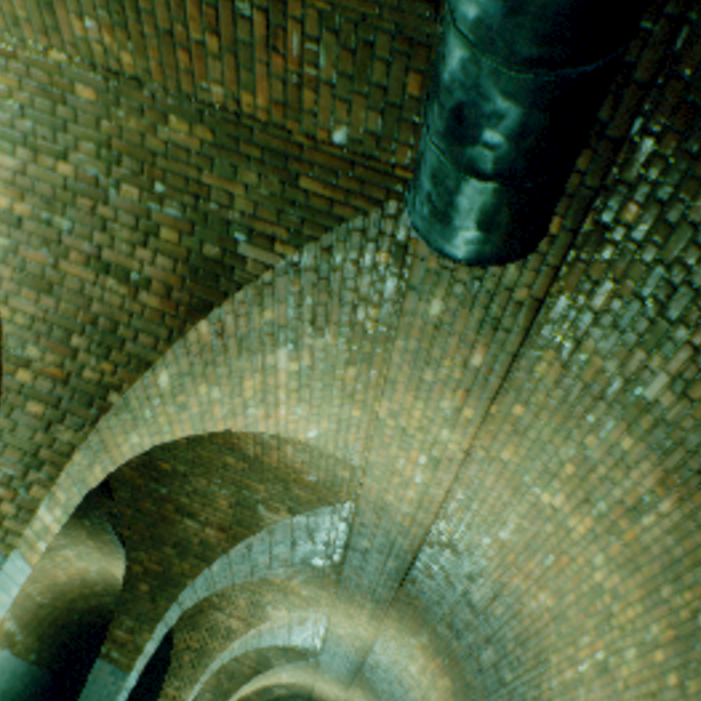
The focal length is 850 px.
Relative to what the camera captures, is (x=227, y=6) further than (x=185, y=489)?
No

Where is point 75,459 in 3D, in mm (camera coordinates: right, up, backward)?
(-1981, -790, -5928)

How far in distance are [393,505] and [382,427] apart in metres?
1.61

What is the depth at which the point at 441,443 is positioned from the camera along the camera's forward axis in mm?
7211

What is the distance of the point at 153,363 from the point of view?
5936 millimetres

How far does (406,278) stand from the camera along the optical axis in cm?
577

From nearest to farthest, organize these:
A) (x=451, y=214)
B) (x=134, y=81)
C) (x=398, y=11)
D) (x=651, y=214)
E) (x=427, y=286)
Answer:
(x=451, y=214) → (x=398, y=11) → (x=651, y=214) → (x=134, y=81) → (x=427, y=286)

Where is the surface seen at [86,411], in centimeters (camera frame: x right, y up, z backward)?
(-189, -45, -596)

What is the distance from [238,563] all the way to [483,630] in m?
3.24

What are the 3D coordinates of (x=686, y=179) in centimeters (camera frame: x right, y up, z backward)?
(151, 73, -428)

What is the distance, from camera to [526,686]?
869cm

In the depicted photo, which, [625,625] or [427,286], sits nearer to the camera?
[427,286]

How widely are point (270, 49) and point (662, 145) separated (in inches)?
77.4

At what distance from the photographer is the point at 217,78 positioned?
4.98m

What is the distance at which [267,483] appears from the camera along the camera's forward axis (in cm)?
965

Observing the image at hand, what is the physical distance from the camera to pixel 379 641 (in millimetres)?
14137

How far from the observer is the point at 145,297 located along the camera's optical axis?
5.91 metres

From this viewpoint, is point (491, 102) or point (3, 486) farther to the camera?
point (3, 486)

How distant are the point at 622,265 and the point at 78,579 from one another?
55.9 ft

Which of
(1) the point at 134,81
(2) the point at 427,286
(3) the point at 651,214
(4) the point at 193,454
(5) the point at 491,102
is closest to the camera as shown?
(5) the point at 491,102

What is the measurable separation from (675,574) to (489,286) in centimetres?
223

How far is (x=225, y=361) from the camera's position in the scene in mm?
6420

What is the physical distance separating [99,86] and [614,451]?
13.1 feet
